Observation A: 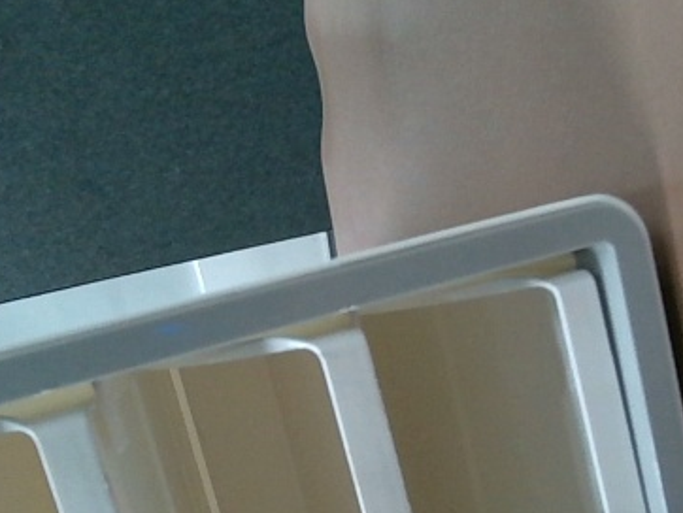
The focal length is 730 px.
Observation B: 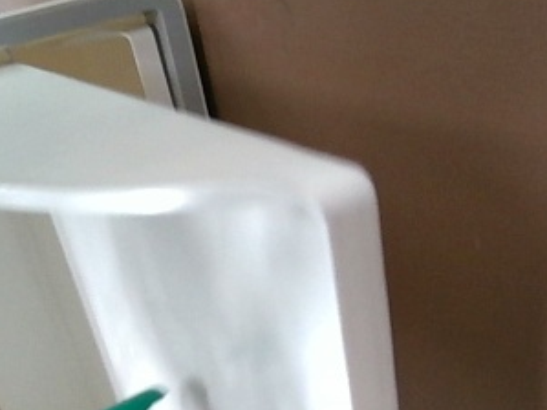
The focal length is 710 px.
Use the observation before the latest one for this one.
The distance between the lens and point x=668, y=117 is 18.4 centimetres.
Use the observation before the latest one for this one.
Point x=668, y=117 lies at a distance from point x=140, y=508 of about 16.5 centimetres.
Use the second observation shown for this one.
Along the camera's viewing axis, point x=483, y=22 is 19.5 centimetres out.
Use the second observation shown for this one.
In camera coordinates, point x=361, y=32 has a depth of 24.1 centimetres.
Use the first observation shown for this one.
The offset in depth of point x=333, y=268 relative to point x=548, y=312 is -2.9 centimetres.
